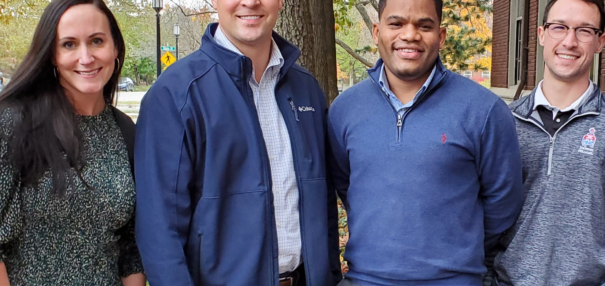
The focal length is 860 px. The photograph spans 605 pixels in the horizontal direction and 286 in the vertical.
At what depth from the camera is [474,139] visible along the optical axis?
2.91 meters

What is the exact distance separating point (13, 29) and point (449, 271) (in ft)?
164

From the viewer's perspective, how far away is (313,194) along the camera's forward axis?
115 inches

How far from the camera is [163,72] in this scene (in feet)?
9.00

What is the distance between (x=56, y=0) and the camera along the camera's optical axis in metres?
2.79

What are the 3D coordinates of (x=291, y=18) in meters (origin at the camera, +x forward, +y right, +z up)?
(5.22, -0.06, 0.75)

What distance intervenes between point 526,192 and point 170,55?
24.7 m

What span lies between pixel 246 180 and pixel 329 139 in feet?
1.61

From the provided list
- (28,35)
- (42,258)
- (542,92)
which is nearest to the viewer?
(42,258)

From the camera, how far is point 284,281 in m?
2.89

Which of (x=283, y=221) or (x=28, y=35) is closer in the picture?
(x=283, y=221)

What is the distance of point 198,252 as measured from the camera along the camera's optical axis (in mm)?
2739

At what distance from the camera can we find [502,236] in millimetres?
3086

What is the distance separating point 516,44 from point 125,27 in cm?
3715

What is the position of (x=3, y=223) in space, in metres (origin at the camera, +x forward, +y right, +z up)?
(2.58, -0.86, -0.24)

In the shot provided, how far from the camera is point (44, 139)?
2637mm

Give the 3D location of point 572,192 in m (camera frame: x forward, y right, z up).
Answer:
(2.97, 0.96, -0.17)

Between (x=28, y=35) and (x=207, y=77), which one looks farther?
(x=28, y=35)

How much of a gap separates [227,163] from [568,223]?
4.00 ft

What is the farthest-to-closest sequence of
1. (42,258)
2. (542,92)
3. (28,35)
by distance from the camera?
(28,35)
(542,92)
(42,258)

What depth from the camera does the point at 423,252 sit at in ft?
9.41

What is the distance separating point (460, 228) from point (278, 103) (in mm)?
760

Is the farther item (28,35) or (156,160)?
(28,35)
